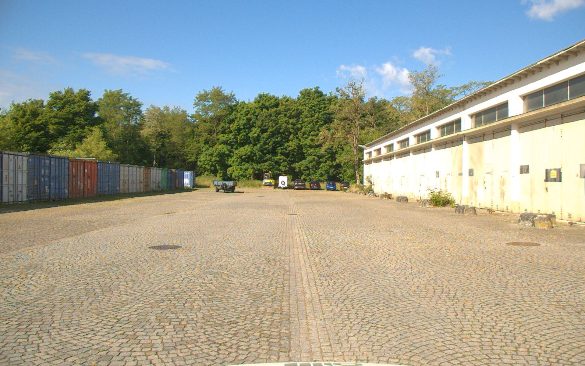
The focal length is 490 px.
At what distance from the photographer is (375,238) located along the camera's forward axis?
12.9 meters

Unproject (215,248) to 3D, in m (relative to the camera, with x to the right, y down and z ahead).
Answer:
(-1.82, 1.46, 10.99)

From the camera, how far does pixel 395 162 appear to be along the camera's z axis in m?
45.2

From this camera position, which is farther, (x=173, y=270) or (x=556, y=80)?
(x=556, y=80)

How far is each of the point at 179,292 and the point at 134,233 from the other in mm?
7908

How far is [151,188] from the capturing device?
51.9m

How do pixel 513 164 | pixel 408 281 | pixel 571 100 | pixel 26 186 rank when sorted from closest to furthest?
pixel 408 281 → pixel 571 100 → pixel 513 164 → pixel 26 186

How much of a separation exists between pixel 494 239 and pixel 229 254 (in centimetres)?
670

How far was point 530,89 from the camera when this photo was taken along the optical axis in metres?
19.9

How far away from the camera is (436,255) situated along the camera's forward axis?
9.71 m

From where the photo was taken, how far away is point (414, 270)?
832cm

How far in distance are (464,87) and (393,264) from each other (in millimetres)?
72723

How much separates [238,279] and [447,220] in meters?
12.4

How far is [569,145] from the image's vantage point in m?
17.4

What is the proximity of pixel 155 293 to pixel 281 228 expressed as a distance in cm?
968

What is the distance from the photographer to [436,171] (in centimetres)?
3309

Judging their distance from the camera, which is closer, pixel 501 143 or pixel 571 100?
pixel 571 100

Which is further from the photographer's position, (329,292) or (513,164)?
(513,164)

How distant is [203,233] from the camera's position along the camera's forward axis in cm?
1428

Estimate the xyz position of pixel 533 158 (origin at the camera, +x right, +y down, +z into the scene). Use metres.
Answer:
(9.57, -0.83, 19.89)

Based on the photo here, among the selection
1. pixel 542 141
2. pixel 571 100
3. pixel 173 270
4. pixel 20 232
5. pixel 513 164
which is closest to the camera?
pixel 173 270

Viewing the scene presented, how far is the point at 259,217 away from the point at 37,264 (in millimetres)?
12615

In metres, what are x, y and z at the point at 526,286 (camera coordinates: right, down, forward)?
(3.20, 1.41, 6.89)
